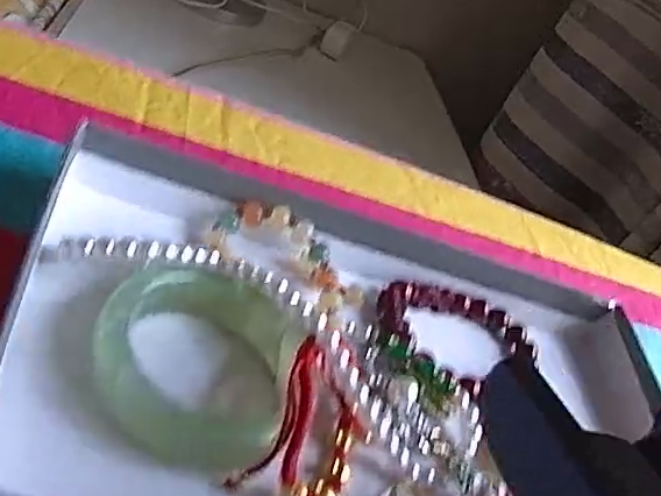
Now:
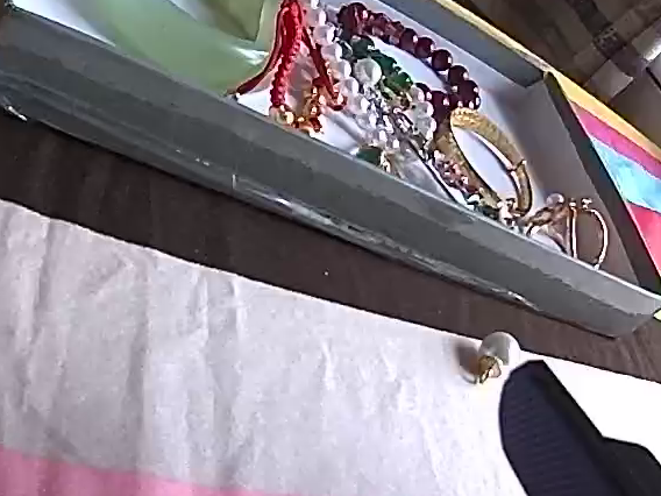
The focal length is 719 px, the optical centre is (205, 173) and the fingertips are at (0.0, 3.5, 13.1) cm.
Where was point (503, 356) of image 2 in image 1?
out of view
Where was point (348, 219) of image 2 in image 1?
out of view
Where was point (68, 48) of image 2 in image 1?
out of view
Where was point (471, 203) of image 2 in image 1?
out of view
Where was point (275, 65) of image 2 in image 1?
[288, 439]
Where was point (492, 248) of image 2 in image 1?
out of view
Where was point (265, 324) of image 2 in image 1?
out of view
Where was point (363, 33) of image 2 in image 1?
[404, 321]
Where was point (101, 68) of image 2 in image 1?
out of view
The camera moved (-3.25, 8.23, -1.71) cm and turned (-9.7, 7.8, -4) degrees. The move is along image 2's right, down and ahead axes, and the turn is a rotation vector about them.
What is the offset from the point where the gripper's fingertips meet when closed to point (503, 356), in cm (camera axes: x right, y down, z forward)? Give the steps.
Match in image 1: out of view, so can't triangulate
Estimated depth: about 21.3 cm
Right of the camera: about 9.7 cm
Down from the camera: about 5.9 cm
From the fingertips = (right, down, depth) - fingertips = (9.7, 5.9, 21.3) - (0.0, 3.5, 13.1) = (9.7, 2.4, 8.2) cm
Between the fingers? no
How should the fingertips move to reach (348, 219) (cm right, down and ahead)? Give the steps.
Match in image 1: out of view, so can't triangulate
Estimated depth: about 21.7 cm
Right of the camera = (x - centre x) * depth / focal length = (348 - 205) * 21.7 / 719 = 4.3 cm
Down from the camera = (y - centre y) * depth / focal length = (219 - 173) * 21.7 / 719 = 1.4 cm
From the fingertips = (right, down, depth) - fingertips = (4.3, 1.4, 21.7) - (0.0, 3.5, 13.1) = (4.3, -2.1, 8.6) cm
Between the fingers? no
